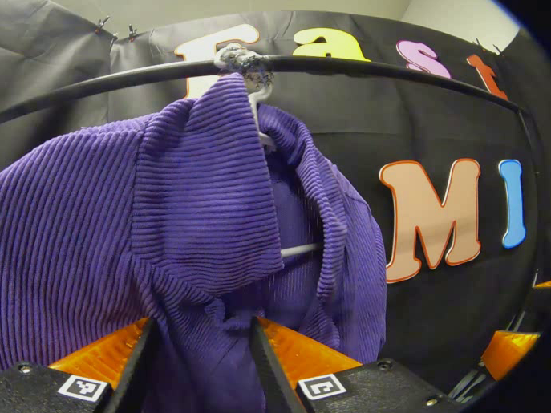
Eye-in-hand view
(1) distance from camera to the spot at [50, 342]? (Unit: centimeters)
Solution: around 6.8cm
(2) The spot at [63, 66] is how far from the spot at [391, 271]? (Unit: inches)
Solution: around 38.2in
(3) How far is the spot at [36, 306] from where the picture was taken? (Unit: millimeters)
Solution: around 68mm
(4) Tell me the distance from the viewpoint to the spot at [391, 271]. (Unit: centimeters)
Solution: around 47.0cm
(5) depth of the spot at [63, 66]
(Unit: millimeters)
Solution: around 405mm
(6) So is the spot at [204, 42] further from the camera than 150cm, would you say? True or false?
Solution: false
